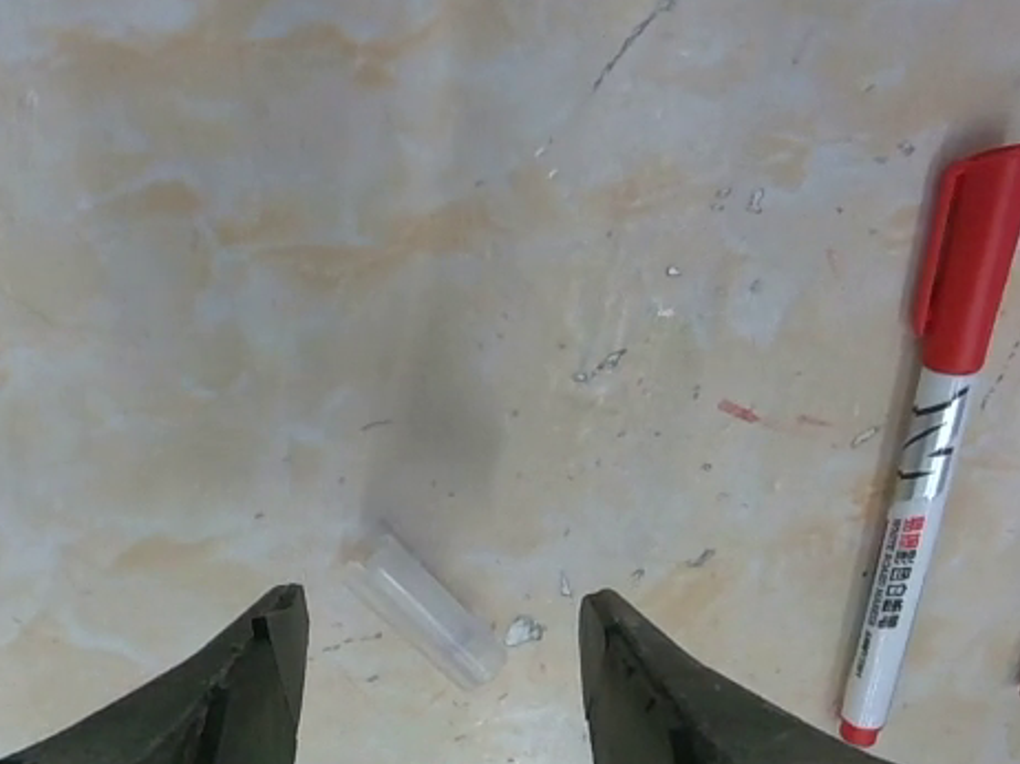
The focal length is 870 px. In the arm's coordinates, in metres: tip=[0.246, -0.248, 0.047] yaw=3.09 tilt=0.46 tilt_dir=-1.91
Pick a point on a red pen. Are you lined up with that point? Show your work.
Red pen: pixel (985, 188)
Going straight down, the gripper lands at: (423, 520)
Error right in the picture ~ 0.101 m
Error up in the picture ~ 0.065 m
Picture right, in the arm's axes = (cos(yaw), sin(yaw)) = (cos(3.09), sin(3.09)) = (-0.999, 0.052)
Picture up, in the arm's axes = (-sin(yaw), cos(yaw)) = (-0.052, -0.999)
Move = error right * picture right + error up * picture up = 0.101 * (-0.999, 0.052) + 0.065 * (-0.052, -0.999) = (-0.104, -0.060) m
Target = tip + move = (0.246, -0.248) + (-0.104, -0.060) = (0.142, -0.308) m
Distance to move = sqrt((-0.104)**2 + (-0.060)**2) = 0.120 m
Lined up (within 0.02 m)? 0.120 >= 0.02, so no
